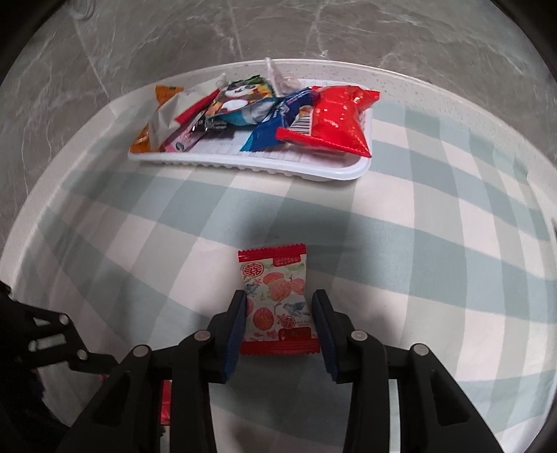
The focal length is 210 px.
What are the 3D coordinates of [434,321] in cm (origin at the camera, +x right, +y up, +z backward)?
(10.1, -5.2, -10.6)

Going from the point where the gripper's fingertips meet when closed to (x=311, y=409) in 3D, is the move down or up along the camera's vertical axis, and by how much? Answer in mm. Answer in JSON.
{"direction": "down", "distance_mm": 59}

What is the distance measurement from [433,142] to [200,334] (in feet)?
0.938

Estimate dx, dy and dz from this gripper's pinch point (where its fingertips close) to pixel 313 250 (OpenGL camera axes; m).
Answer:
(0.021, 0.030, -0.012)

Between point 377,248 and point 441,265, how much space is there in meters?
0.053

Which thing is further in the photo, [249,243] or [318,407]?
[249,243]

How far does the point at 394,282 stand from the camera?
12.3cm

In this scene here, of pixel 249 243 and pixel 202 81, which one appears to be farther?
pixel 202 81

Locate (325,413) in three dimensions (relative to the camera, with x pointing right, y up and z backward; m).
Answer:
(0.026, -0.098, -0.091)

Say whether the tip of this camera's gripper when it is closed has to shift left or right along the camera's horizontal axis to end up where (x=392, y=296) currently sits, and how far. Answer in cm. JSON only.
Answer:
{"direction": "right", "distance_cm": 7.0}

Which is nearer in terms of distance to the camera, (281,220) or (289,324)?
(289,324)

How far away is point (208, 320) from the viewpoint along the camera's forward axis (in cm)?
12.6

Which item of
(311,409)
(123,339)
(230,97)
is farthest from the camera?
(230,97)

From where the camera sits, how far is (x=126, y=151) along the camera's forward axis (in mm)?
260

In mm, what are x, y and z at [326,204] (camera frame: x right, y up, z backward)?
(35, 28, -158)

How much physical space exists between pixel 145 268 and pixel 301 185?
0.146 metres

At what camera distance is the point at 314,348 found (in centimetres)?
10.2

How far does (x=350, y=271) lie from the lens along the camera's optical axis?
131 millimetres

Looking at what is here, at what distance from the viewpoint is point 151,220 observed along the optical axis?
174 mm

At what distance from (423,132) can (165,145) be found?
30.6cm

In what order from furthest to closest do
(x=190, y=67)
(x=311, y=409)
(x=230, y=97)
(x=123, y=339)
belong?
(x=190, y=67)
(x=230, y=97)
(x=123, y=339)
(x=311, y=409)

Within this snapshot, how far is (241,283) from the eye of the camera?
0.136 m

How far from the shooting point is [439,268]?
12.1 cm

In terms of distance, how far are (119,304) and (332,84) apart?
1.129 feet

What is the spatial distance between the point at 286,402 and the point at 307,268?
3.36 inches

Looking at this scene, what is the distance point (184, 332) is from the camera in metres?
0.123

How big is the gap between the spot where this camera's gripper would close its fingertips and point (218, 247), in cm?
6.0
